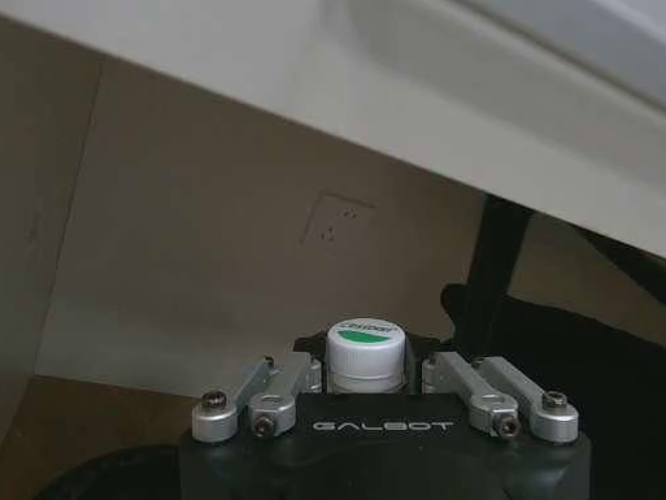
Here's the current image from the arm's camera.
[INFO] which nearer point (394, 273) or point (247, 148): point (247, 148)
[INFO] nearer of point (414, 205) and point (142, 134): point (142, 134)
[INFO] camera-to-point (286, 160) distance (inches): 25
[INFO] distance camera to point (266, 139) (inches): 24
